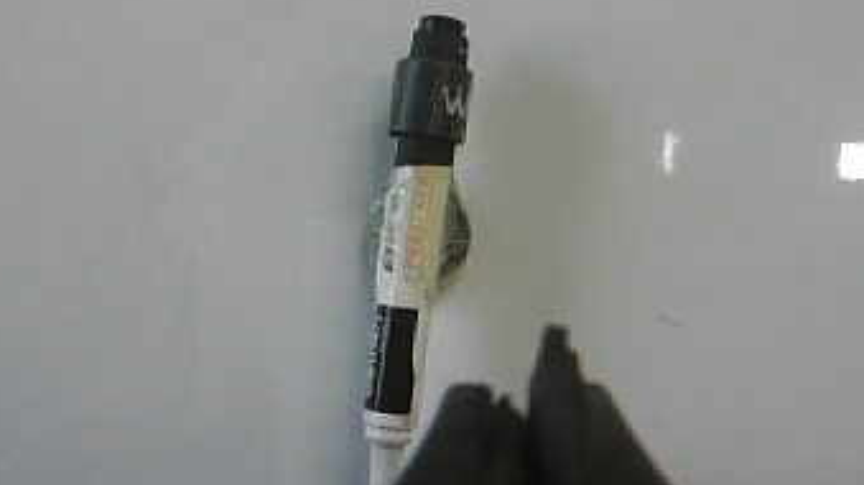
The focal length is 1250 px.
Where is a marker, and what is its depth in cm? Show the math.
Location: (432, 80)
Endpoints: (379, 256), (440, 264)
Apparent size = sqrt((440 - 379)**2 + (264 - 256)**2) = 62 px
Real size ~ 1.6 cm
Distance from the camera = focal length * real size / apparent size = 1250 * 1.6 / 62 = 32.3 cm
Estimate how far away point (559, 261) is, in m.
0.360
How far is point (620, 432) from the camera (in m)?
0.109
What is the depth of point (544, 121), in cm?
36.3
